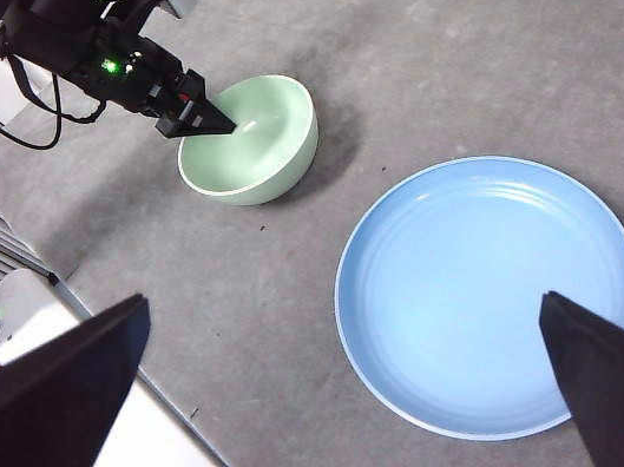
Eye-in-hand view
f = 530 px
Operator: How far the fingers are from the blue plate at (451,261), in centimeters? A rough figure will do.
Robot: 28 centimeters
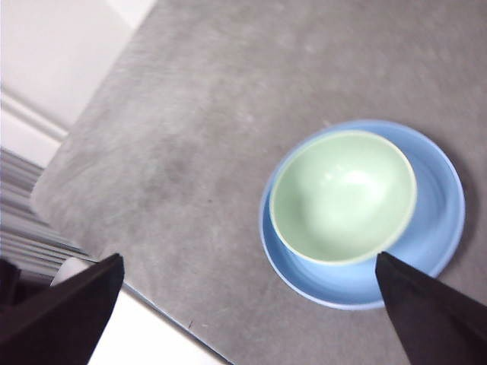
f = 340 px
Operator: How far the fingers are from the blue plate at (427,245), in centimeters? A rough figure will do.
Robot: 25 centimeters
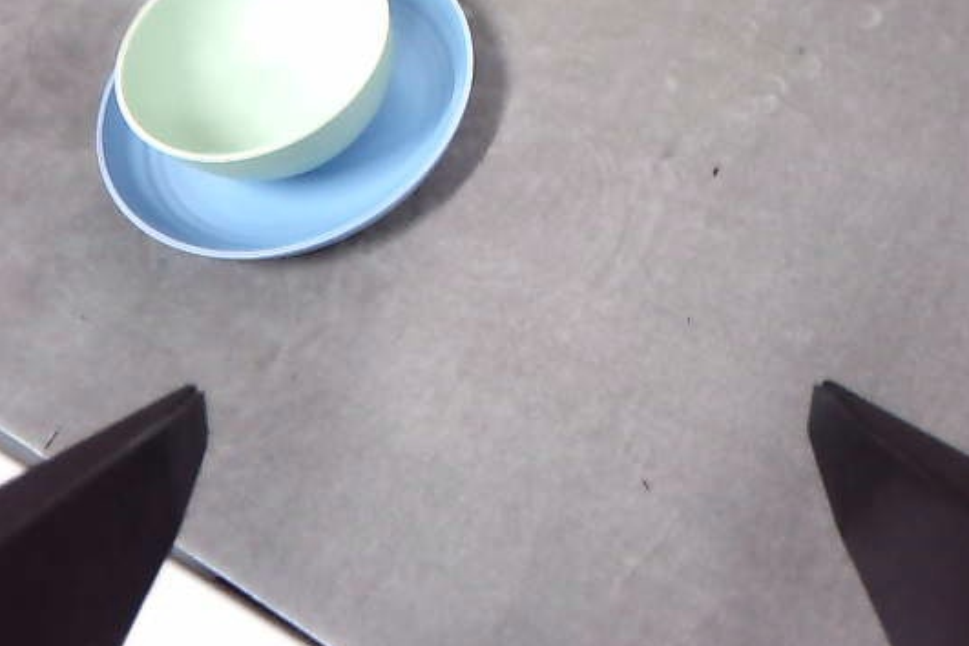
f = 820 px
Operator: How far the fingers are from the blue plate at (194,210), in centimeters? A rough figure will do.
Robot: 33 centimeters
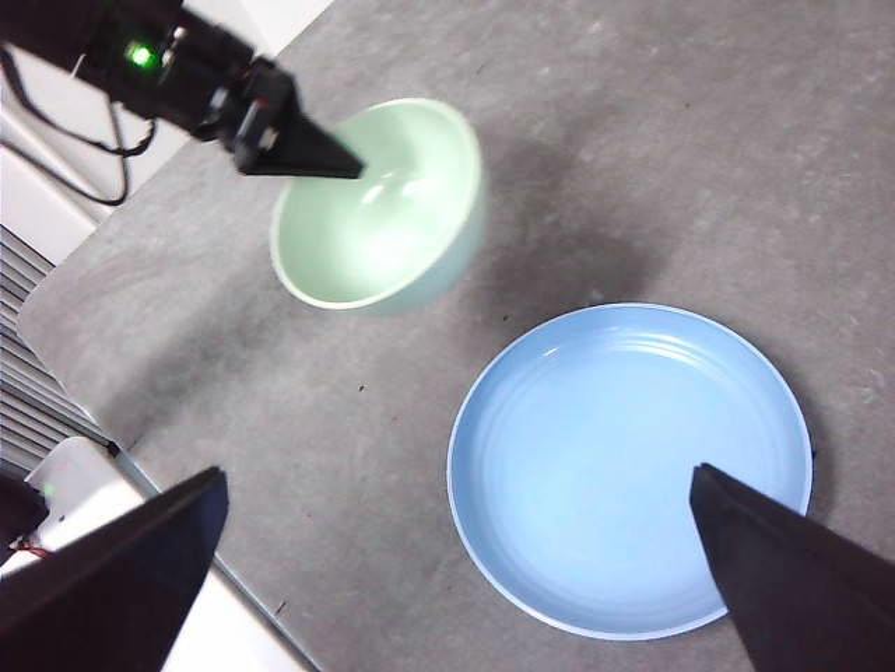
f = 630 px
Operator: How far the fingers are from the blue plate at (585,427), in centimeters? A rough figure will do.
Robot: 28 centimeters
